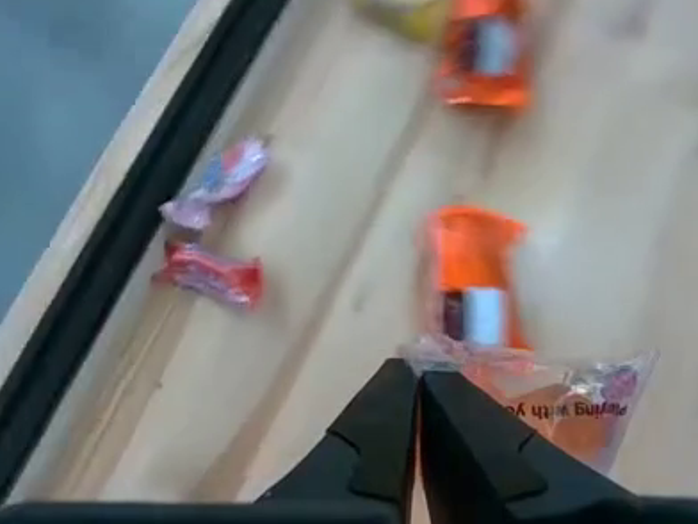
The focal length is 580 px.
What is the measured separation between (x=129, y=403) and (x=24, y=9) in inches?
51.01

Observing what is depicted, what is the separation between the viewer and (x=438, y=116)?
30.8cm

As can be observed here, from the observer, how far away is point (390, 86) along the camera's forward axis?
31.1cm

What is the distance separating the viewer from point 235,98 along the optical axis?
12.13 inches

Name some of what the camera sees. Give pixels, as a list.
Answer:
- clear-wrapped sweet [551, 396]

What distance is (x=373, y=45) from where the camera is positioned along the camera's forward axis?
316 millimetres

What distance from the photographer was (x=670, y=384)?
0.279m

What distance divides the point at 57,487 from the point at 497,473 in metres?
0.267

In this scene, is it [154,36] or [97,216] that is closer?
[97,216]

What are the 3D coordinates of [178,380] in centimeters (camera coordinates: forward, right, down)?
(27.7, -8.2, 5.7)

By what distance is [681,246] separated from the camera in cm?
29.4

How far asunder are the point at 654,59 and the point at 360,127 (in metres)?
0.168

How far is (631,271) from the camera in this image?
29.1 cm

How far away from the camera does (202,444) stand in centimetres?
27.1

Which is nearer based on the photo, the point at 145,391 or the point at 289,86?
the point at 145,391

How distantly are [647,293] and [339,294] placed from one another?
15.7 centimetres

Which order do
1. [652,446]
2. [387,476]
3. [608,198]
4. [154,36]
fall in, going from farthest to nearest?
[154,36] > [608,198] > [652,446] > [387,476]

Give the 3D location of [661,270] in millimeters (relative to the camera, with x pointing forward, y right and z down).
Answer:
(291, 161, 4)
